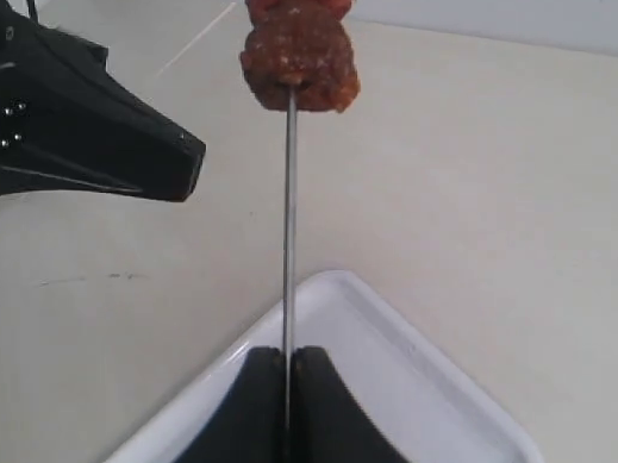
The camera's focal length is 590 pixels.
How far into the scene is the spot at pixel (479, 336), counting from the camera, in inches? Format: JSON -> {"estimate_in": 12.2}
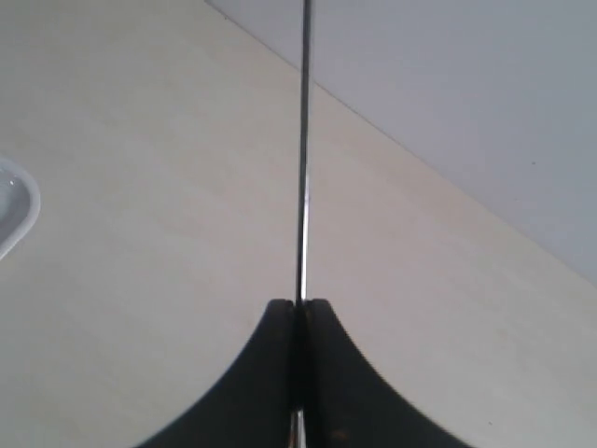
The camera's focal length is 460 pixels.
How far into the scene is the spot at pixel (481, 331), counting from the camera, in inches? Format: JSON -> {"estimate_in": 16.7}
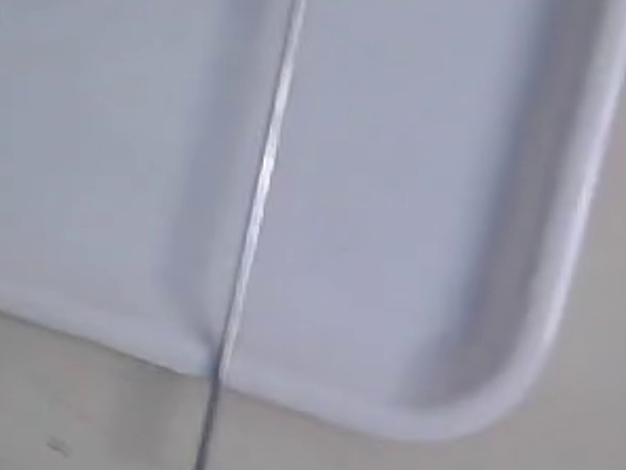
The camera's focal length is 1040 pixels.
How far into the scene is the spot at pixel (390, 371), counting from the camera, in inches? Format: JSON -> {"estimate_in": 8.8}
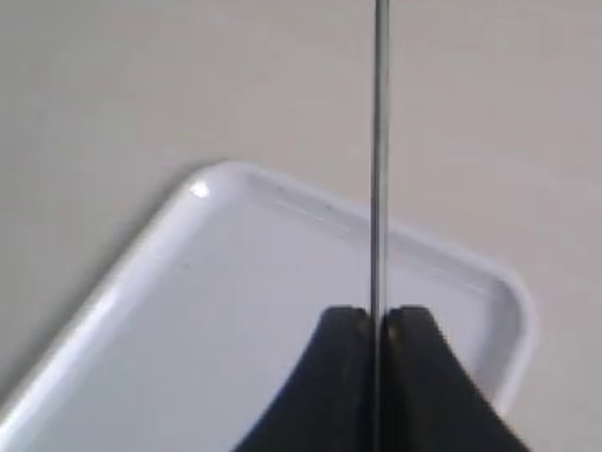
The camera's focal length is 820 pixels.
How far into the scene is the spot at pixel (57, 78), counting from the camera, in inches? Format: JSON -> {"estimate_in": 20.8}
